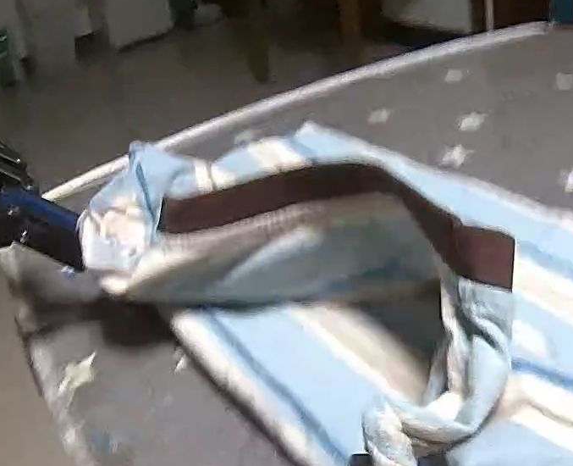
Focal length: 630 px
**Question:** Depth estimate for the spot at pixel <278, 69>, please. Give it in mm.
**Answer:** 3226 mm.

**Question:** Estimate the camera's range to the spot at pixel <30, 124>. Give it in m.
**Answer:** 3.293 m.

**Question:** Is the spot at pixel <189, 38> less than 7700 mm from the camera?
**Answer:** Yes.

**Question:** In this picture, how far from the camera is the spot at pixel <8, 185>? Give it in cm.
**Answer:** 34.6 cm.

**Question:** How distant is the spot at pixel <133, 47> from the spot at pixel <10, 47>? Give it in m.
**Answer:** 0.923 m.

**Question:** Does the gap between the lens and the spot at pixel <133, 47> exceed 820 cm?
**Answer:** No.

